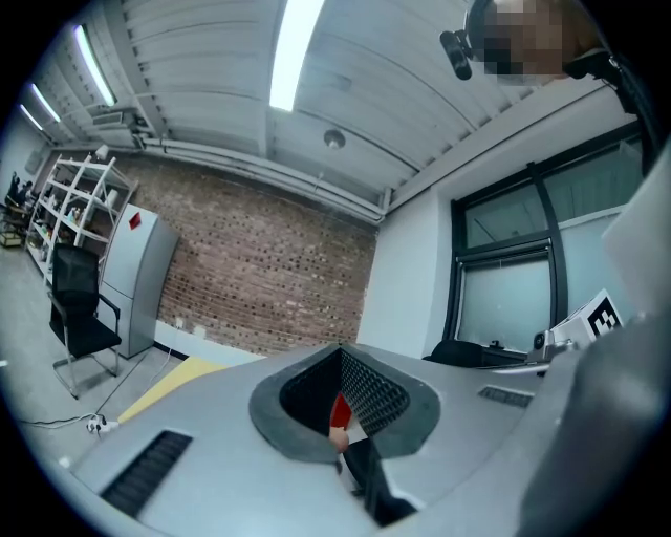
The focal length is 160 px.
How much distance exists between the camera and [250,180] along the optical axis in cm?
184.4

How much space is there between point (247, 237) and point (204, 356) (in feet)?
5.054

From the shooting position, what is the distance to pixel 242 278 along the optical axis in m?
1.699

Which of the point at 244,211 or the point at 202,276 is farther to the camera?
the point at 244,211

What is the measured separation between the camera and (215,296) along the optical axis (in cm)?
155.9

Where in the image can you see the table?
(173, 380)

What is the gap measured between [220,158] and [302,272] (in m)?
1.779

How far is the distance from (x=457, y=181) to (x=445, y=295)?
3.702ft

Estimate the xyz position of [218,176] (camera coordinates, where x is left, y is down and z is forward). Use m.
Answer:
(1.606, -1.222, 1.692)

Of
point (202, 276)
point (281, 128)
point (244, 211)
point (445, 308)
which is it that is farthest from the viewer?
point (244, 211)

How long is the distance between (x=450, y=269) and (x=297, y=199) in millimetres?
2018

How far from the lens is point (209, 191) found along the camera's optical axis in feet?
5.360

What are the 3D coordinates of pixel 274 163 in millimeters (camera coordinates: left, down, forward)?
(709, -1177, 1550)

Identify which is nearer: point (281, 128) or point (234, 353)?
point (281, 128)

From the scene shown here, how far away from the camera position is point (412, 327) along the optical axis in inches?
50.61

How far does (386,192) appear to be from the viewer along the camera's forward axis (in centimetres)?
202.9

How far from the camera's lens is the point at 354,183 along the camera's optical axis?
208.0cm

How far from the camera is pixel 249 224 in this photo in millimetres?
1791
